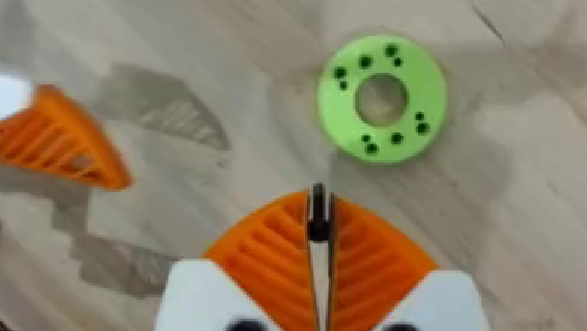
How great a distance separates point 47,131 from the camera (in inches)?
9.92

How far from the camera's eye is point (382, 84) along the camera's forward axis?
396 mm

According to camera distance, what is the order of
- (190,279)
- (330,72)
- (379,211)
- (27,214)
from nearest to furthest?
(190,279) → (330,72) → (379,211) → (27,214)

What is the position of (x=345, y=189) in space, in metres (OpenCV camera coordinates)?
(0.039, 0.018, 0.415)

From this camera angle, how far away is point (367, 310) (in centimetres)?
13.1

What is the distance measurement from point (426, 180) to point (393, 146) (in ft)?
0.14

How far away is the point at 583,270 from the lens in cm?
40.5

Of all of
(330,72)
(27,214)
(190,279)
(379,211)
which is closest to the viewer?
(190,279)

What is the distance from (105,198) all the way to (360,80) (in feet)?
0.72

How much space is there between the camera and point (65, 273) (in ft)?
1.49

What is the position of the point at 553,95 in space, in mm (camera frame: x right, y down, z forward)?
(185, -50, 387)

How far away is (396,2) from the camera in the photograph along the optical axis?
38.8 centimetres

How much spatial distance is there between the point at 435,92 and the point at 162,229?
0.23m

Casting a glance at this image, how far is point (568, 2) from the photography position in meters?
0.38

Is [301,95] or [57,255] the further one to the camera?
[57,255]

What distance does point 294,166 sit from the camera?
1.367 ft

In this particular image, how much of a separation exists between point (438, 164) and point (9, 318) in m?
0.38

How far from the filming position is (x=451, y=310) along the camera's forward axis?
12.2 cm

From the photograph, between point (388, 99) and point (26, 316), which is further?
point (26, 316)

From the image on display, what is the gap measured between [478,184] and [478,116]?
51mm

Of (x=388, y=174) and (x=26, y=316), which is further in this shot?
(x=26, y=316)

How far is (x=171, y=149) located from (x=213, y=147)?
33 mm

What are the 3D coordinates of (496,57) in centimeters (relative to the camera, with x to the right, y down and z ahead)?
(14.3, -7.6, 38.7)
